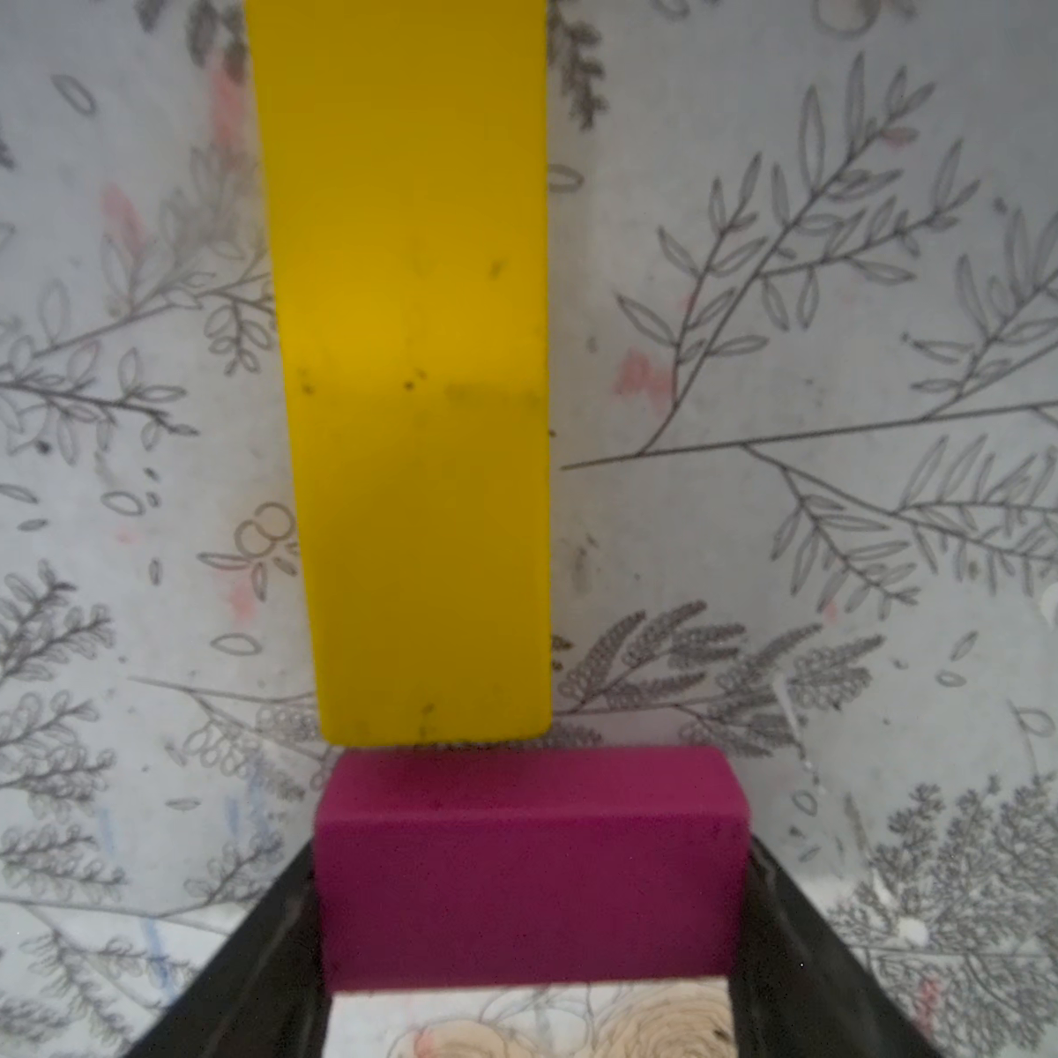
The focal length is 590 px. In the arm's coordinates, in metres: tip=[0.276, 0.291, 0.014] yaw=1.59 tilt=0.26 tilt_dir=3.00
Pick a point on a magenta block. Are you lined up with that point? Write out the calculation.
Magenta block: at (528, 825)
Spot straight below the gripper: (536, 866)
Error right in the image ≈ -0.002 m
Error up in the image ≈ 0.016 m
Image right, in the arm's axes = (cos(yaw), sin(yaw)) = (cos(1.59), sin(1.59)) = (-0.019, 1.000)
Image up, in the arm's axes = (-sin(yaw), cos(yaw)) = (-1.000, -0.019)
Move = error right × image right + error up × image up = -0.002 × (-0.019, 1.000) + 0.016 × (-1.000, -0.019) = (-0.016, -0.002) m
New position = tip + move = (0.276, 0.291) + (-0.016, -0.002) = (0.260, 0.289) m
Distance to move = √((-0.016)² + (-0.002)²) = 0.016 m
Lined up (within 0.02 m)? 0.016 < 0.02, so yes
